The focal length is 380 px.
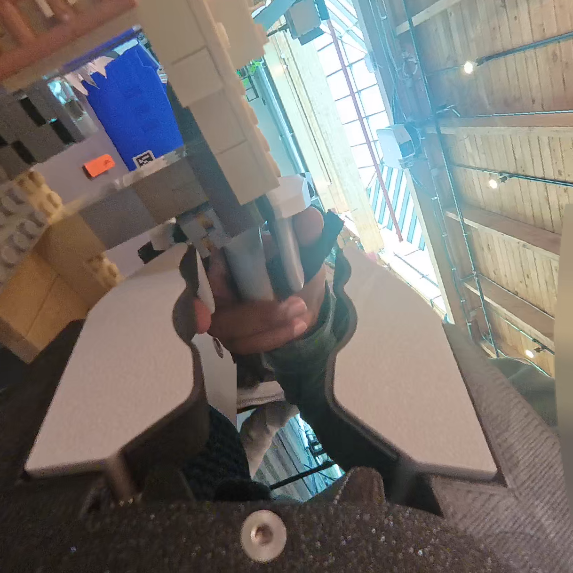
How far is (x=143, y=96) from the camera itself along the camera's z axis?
0.497 metres

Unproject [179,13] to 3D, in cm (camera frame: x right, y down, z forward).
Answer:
(-2.2, -5.6, 7.5)

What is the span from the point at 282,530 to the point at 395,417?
3.0 centimetres

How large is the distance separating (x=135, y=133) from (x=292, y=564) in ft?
1.878

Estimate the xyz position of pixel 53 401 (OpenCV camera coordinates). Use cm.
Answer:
(-4.3, 2.1, 6.9)

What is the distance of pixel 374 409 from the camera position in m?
0.072

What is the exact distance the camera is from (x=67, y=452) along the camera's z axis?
6.1cm

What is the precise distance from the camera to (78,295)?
0.125 meters

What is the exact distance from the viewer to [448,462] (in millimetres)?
64

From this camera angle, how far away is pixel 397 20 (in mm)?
4620

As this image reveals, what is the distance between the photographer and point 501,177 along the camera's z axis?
4.328 metres

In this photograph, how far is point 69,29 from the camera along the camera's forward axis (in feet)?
0.218

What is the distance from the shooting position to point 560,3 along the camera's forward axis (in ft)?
9.310

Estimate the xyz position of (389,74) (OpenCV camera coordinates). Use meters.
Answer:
(1.304, -2.727, 4.840)
